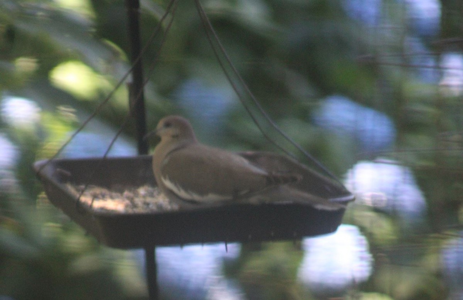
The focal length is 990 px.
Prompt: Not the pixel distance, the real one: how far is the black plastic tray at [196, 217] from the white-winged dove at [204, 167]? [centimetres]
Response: 10.2 cm

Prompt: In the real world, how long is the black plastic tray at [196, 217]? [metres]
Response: 0.394 m or so.

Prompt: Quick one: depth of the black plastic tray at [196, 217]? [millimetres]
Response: I'd say 1302 mm.

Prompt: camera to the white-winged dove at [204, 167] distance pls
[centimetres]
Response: About 138.1 cm.

